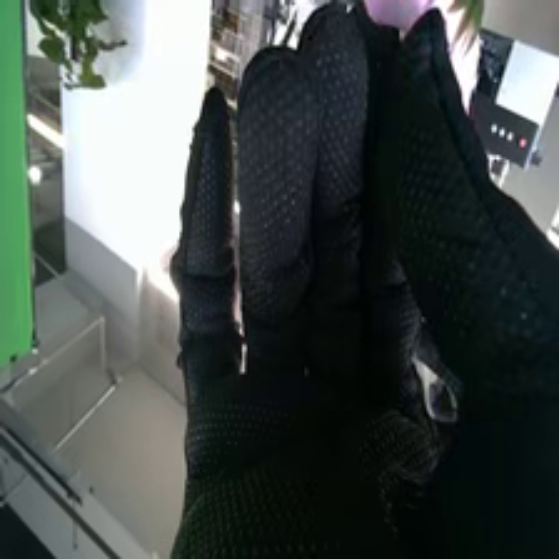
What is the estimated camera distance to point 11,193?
3.326ft
